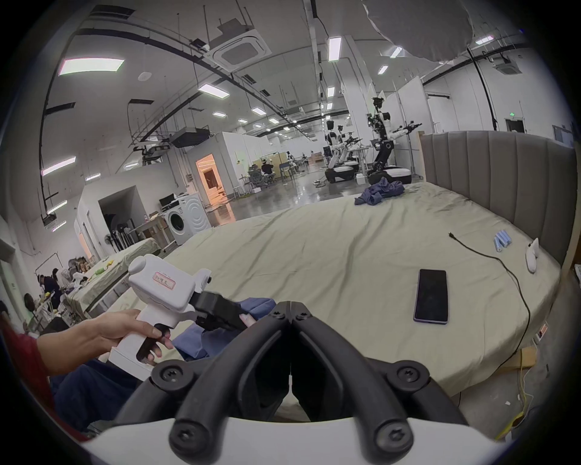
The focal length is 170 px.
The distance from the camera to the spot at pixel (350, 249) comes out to 21.5 inches.
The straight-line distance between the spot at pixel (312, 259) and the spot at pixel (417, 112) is 124.5 inches.
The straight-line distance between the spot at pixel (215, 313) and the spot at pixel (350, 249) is 17.7 inches.
